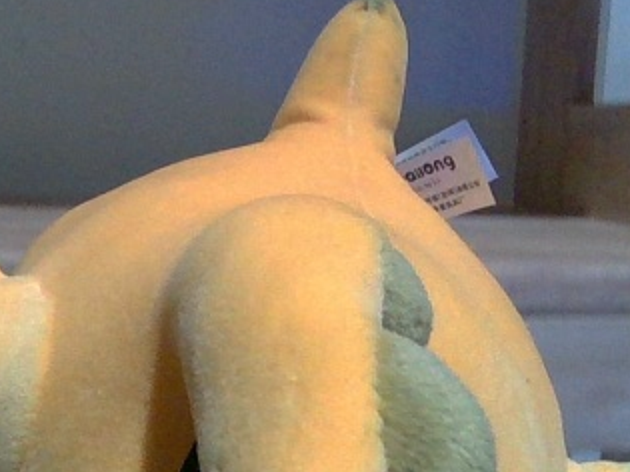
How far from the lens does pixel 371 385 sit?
7.0cm

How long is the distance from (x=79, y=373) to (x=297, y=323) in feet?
0.19

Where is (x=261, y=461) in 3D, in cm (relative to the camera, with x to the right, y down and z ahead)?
(-0.5, 1.9, 6.7)

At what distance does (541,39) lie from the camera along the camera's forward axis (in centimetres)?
63.1

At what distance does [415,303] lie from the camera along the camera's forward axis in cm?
8.5

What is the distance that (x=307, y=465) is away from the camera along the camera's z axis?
0.07 metres

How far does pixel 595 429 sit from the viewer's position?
327mm

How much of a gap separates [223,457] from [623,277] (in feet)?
0.95

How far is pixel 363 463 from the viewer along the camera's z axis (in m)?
0.07

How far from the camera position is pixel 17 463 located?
117mm

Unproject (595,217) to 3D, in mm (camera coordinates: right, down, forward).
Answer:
(185, -13, 562)

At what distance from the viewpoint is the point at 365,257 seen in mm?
80

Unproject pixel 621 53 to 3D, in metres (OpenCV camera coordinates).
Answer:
(0.214, -0.130, 0.595)

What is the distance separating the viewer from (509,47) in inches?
25.80

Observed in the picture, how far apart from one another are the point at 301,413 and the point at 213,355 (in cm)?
1.1
